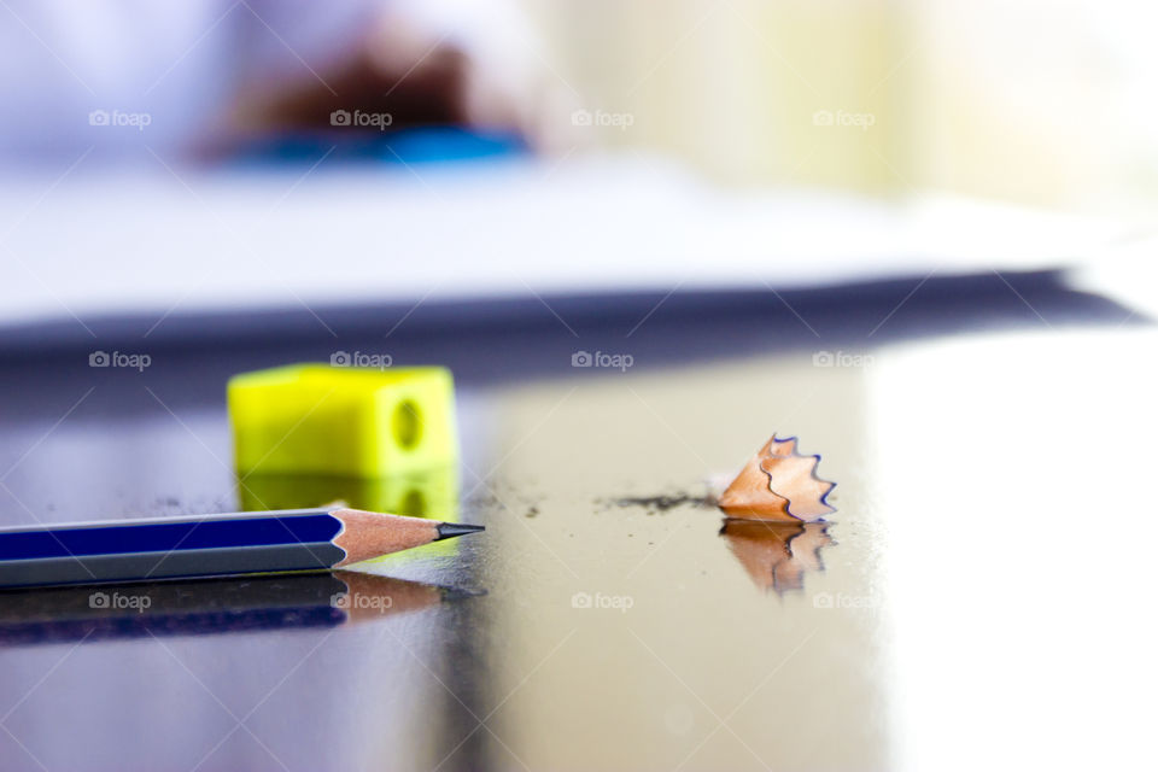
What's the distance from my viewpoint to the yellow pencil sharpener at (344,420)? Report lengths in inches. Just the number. 9
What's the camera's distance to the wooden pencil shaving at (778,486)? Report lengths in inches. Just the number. 8
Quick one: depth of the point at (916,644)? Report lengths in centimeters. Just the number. 16
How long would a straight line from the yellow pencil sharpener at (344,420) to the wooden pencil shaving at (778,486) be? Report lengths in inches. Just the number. 2
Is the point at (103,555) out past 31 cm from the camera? No.
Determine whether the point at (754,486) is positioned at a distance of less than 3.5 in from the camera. No.
